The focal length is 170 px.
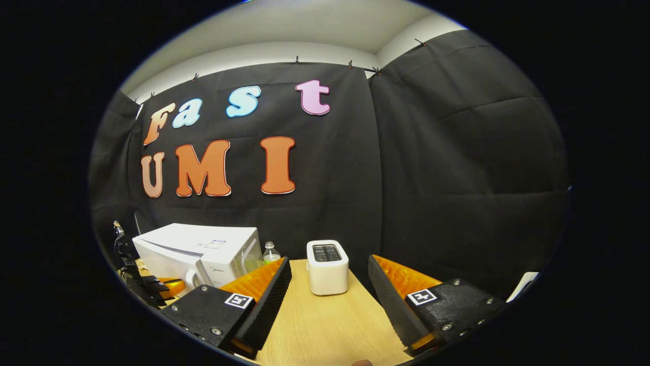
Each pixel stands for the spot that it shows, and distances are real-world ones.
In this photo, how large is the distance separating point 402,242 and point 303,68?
1265 mm

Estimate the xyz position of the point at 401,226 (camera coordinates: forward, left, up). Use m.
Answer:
(0.719, -0.372, -0.225)

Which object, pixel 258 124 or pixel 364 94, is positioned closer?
pixel 258 124

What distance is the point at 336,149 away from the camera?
0.79m

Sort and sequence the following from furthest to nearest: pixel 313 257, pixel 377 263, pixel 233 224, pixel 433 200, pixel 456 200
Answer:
1. pixel 233 224
2. pixel 433 200
3. pixel 456 200
4. pixel 313 257
5. pixel 377 263

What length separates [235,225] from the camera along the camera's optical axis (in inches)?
26.02

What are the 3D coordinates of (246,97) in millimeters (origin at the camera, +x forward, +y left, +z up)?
(673, 432, 541)

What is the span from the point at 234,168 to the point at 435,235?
955 millimetres

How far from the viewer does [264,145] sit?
27.55 inches

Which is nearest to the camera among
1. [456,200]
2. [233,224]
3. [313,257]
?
[313,257]

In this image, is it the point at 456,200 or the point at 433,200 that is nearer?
the point at 456,200

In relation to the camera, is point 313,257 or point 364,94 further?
point 364,94

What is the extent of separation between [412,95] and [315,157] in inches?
25.64

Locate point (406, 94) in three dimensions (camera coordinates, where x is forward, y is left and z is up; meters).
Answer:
(0.680, -0.441, 0.577)

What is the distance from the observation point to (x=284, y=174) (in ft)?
2.37

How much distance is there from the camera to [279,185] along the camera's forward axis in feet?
2.35

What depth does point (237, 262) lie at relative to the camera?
0.937 feet

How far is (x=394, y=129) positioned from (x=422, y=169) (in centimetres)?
30.6

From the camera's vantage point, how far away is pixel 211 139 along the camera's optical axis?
0.63m

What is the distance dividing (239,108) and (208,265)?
31.67 inches

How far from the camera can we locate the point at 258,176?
2.276ft

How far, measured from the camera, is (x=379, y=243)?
831mm

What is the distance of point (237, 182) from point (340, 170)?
19.61 inches
